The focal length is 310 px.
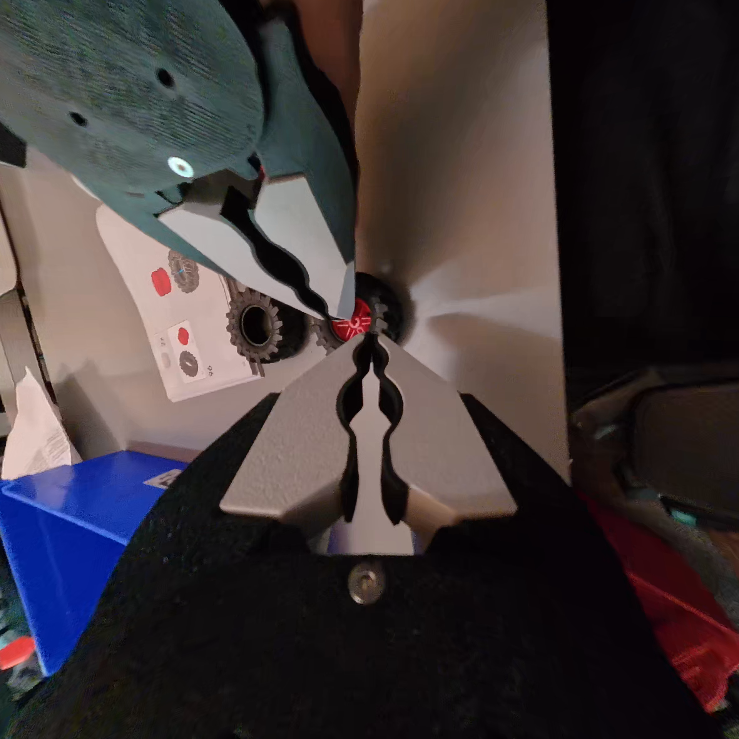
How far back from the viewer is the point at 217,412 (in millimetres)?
287

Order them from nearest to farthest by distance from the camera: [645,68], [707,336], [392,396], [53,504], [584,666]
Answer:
[584,666], [392,396], [645,68], [707,336], [53,504]

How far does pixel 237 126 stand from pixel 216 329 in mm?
210

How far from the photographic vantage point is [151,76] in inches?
2.72

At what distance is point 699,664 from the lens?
1.923ft

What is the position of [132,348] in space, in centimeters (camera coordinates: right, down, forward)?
(-24.7, -2.2, 32.3)

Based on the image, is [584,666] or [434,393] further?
[434,393]

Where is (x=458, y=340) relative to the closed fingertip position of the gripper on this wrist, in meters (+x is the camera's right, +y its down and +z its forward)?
(0.054, -0.003, 0.033)

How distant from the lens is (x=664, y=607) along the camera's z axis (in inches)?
27.08

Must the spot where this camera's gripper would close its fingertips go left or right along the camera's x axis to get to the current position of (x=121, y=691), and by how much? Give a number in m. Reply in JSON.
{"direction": "left", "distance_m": 0.031}

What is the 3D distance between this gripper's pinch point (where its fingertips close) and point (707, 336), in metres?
0.180

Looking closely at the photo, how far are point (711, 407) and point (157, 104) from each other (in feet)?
0.920

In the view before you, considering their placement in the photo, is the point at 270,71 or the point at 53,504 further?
the point at 53,504

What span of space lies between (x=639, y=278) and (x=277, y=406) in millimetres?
184

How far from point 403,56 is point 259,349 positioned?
191 mm

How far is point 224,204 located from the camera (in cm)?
11.2

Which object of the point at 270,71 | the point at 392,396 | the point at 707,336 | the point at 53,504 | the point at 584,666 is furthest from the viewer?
the point at 53,504

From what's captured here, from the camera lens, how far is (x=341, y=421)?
0.285ft

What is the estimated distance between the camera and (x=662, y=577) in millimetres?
619

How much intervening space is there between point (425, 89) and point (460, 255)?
90 millimetres

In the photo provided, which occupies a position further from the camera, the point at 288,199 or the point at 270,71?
the point at 288,199

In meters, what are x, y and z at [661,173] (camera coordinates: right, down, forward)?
(0.131, -0.088, 0.139)

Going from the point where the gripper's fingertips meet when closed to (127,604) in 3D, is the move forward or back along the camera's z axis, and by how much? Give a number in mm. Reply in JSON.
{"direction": "back", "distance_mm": 102}

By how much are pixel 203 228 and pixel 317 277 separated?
4.7cm

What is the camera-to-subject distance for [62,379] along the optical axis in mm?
397

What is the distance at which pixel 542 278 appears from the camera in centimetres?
16.2

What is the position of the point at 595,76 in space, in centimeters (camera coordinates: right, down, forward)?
(10.3, -13.5, 14.2)
